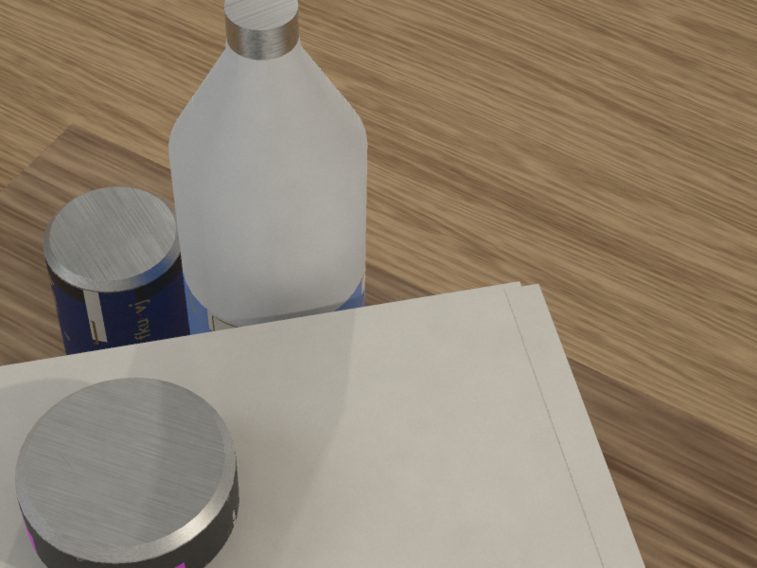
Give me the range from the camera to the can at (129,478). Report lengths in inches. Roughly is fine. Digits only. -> 24
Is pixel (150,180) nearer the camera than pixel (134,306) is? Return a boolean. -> False
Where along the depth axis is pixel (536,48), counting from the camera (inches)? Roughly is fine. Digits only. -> 79
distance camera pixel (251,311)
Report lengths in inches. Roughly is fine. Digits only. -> 28
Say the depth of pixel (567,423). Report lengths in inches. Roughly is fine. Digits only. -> 26
